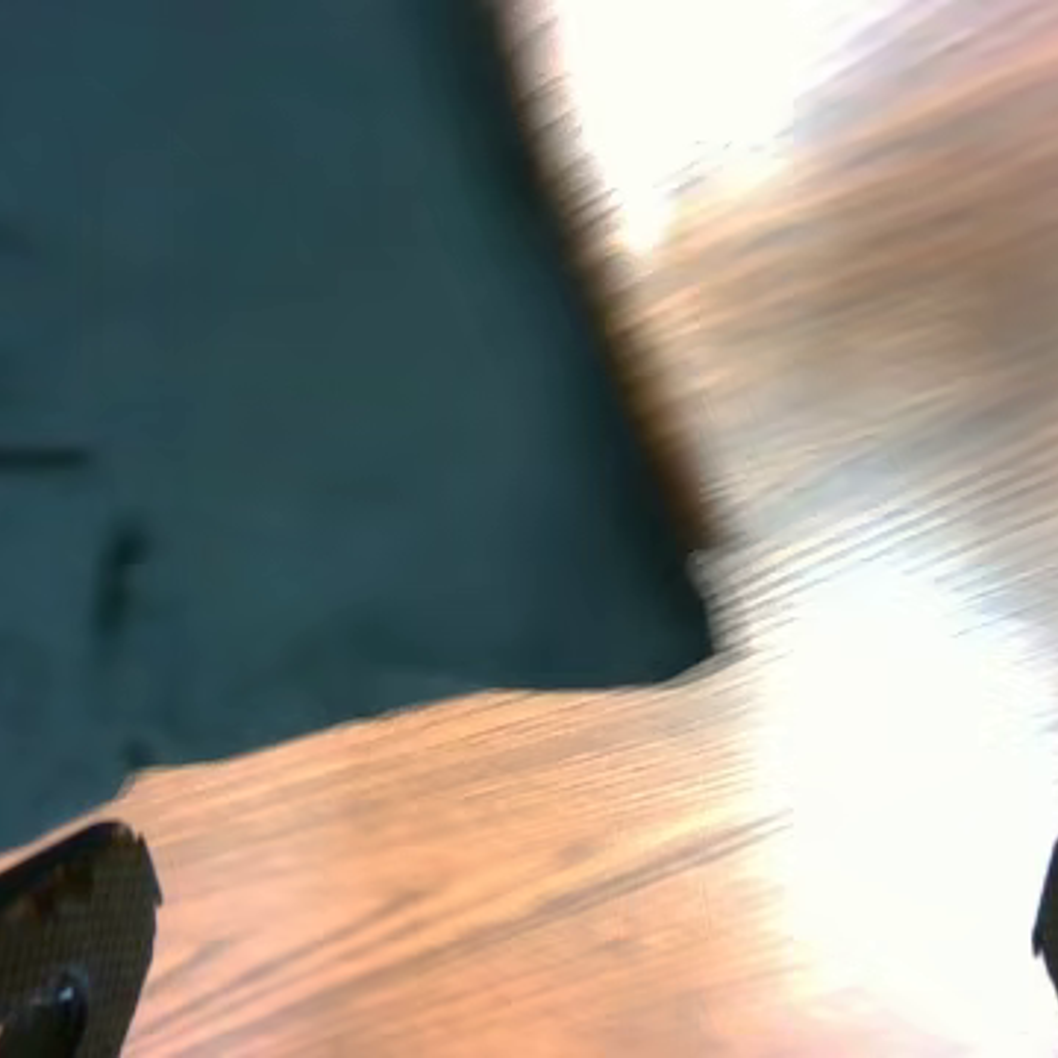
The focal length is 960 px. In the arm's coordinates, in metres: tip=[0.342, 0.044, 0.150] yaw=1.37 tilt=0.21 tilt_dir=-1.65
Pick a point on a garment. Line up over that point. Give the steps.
Garment: pixel (157, 474)
Where the gripper would land: (736, 391)
Error right in the picture ≈ -0.170 m
Error up in the picture ≈ -0.040 m
Picture right, in the arm's axes = (cos(yaw), sin(yaw)) = (cos(1.37), sin(1.37)) = (0.199, 0.980)
Picture up, in the arm's axes = (-sin(yaw), cos(yaw)) = (-0.980, 0.199)
Move = error right * picture right + error up * picture up = -0.170 * (0.199, 0.980) + (-0.040) * (-0.980, 0.199) = (0.005, -0.175) m
New position = tip + move = (0.342, 0.044) + (0.005, -0.175) = (0.347, -0.131) m
Length of the move = sqrt(0.005^2 + (-0.175)^2) = 0.175 m
Lined up to begin with (within 0.02 m)? 0.175 >= 0.02, so no
